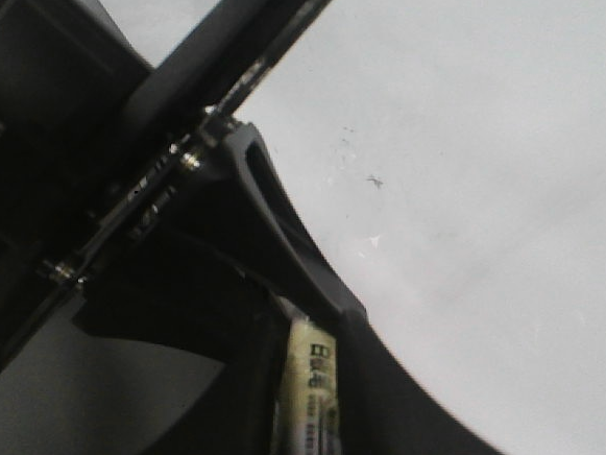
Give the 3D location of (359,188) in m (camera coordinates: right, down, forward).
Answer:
(0.037, -0.025, 0.330)

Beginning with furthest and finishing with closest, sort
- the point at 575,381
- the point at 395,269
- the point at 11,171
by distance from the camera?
the point at 395,269
the point at 575,381
the point at 11,171

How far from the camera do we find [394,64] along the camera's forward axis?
339 mm

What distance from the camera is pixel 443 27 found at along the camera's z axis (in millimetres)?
324

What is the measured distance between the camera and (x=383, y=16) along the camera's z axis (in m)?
0.354

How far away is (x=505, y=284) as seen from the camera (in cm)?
26.7

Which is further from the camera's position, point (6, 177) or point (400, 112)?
point (400, 112)

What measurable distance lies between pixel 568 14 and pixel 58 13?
27.7 cm

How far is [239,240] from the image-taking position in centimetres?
12.8

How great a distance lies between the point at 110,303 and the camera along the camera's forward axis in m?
0.139

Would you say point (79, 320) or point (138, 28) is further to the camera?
point (138, 28)

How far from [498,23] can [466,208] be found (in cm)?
11.5

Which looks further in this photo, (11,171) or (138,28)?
(138,28)

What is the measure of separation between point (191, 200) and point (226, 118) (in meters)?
0.022

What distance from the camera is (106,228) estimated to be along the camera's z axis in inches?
4.99

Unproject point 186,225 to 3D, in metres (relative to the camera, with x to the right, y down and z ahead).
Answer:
(-0.029, 0.000, 0.127)

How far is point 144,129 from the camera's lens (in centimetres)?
11.4

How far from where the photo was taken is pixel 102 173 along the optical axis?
0.117 meters

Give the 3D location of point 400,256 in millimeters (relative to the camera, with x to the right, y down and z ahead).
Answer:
(58, 17, 303)

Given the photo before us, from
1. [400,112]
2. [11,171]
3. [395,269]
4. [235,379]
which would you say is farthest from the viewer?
[400,112]

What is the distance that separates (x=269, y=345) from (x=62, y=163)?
6.4 centimetres

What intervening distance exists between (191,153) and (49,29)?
37mm

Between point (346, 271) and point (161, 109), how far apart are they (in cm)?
22.0
